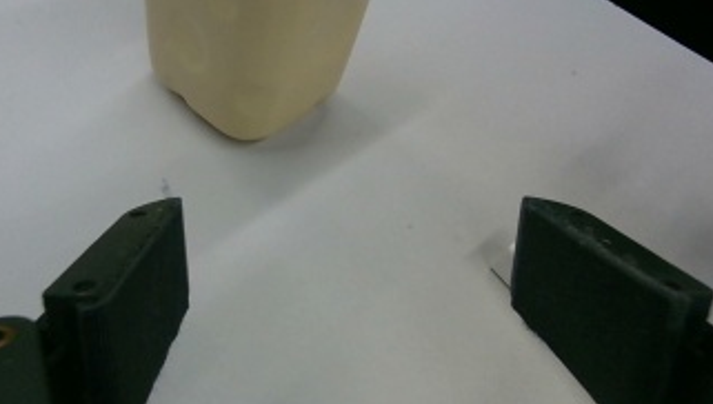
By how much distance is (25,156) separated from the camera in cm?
20.0

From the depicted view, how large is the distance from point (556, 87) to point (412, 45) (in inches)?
4.36

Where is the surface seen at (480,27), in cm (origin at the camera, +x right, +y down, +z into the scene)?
(9.6, -13.6, 38.3)

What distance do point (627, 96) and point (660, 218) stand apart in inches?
4.76

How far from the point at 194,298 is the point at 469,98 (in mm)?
220

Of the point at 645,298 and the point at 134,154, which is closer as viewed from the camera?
the point at 645,298

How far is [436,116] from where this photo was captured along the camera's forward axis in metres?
0.300

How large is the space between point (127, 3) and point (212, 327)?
21.5cm

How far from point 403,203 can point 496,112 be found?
11.4 centimetres

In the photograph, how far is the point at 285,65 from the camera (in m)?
0.199

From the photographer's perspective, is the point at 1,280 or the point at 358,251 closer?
the point at 1,280

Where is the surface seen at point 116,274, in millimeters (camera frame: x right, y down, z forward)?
(-35, 11, 68)

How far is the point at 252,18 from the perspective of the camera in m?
0.180

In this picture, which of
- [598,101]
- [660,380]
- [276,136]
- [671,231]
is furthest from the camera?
[598,101]

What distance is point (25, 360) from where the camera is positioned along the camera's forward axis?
0.186ft

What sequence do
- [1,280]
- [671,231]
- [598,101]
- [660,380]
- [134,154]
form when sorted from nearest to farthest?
[660,380] < [1,280] < [134,154] < [671,231] < [598,101]

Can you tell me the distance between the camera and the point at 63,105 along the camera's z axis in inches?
8.73

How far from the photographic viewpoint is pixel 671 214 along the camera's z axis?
1.009 ft

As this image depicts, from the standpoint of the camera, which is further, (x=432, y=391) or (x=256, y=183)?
(x=256, y=183)

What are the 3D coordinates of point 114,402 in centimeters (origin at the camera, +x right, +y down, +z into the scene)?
(-3.5, 2.9, 6.6)

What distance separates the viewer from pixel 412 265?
228mm

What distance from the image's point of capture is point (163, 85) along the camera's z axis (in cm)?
24.9

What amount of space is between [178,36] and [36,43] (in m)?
0.098
